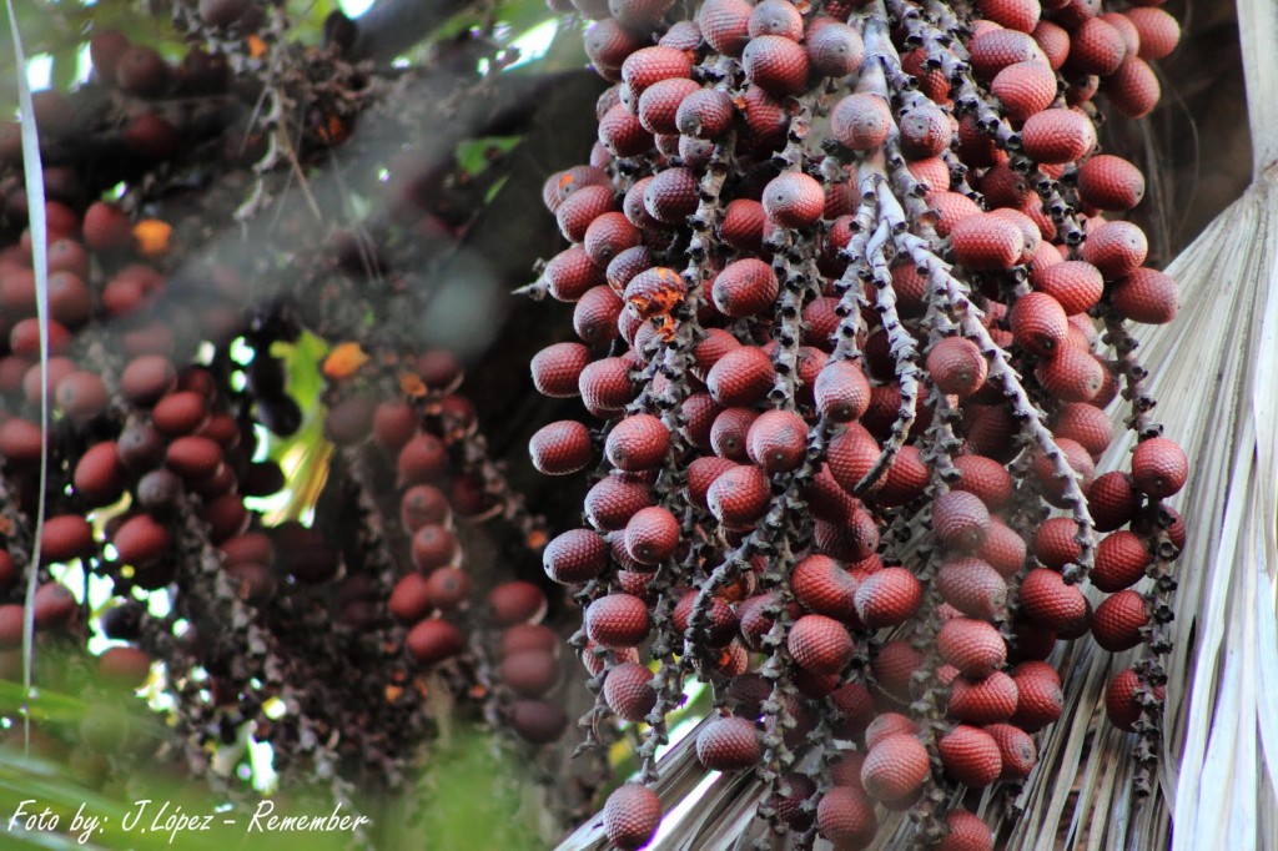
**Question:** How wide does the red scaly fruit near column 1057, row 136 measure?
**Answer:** 0.04 m

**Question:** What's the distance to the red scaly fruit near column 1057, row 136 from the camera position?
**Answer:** 1.55 m

